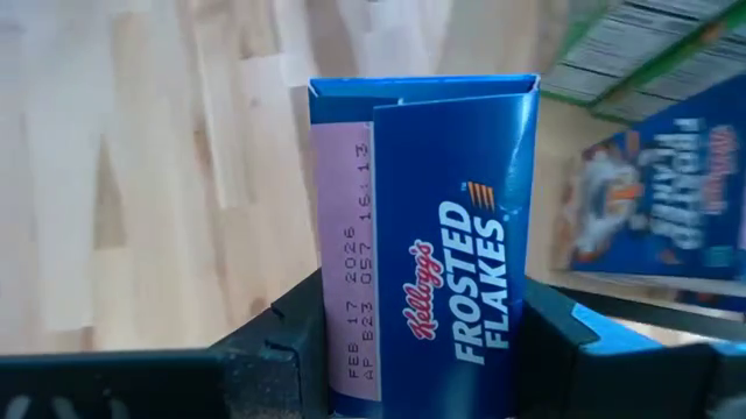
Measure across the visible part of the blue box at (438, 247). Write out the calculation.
Actual size ≈ 3.7 cm
Endpoints: (322, 250), (526, 246)
Size in the image = √((526 − 322)² + (250 − 246)²) = 204 px
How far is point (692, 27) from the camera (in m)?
0.167
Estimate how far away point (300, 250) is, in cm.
37.2
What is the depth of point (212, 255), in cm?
36.8
